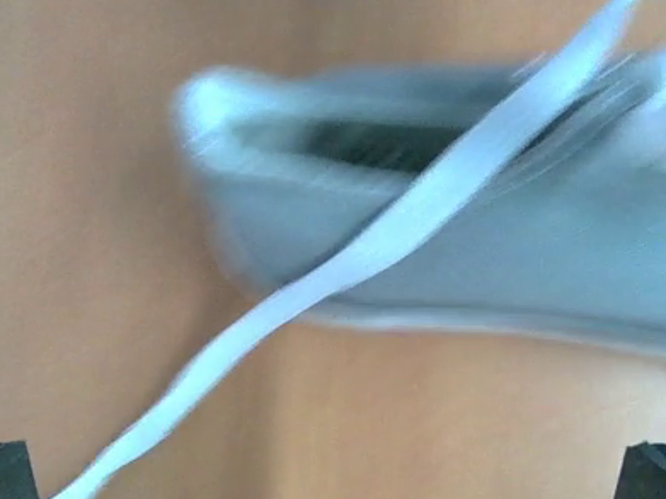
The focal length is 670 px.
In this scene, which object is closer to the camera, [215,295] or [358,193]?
[358,193]

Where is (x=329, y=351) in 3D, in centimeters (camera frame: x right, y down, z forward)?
(-0.1, 2.9, 19.3)

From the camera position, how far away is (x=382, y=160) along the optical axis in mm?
143

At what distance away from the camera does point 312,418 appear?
0.622 ft

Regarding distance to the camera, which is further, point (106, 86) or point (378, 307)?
point (106, 86)

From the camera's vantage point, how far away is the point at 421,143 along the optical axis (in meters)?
0.143

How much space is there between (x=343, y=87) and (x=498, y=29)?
3.39 inches

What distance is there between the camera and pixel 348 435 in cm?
18.8

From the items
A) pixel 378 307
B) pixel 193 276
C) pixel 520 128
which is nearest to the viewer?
pixel 520 128

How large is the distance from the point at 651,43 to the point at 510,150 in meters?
0.102

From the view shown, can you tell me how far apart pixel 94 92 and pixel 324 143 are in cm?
10.5

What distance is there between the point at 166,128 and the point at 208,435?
0.094 m

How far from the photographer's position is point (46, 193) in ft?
0.675

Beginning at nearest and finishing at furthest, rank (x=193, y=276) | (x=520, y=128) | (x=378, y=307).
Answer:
(x=520, y=128) < (x=378, y=307) < (x=193, y=276)

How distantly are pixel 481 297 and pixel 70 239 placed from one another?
0.125m

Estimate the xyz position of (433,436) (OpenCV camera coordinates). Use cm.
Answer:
(2.8, 5.2, 18.7)

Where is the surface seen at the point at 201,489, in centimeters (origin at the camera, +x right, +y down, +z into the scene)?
(-3.7, 6.8, 18.8)

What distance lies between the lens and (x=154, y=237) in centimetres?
20.2

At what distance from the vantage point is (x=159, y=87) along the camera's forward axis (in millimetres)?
210

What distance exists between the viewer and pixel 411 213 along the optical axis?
5.52 inches

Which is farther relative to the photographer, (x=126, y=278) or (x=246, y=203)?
(x=126, y=278)

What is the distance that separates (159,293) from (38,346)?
4.0 centimetres

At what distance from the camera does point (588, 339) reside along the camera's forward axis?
0.622ft
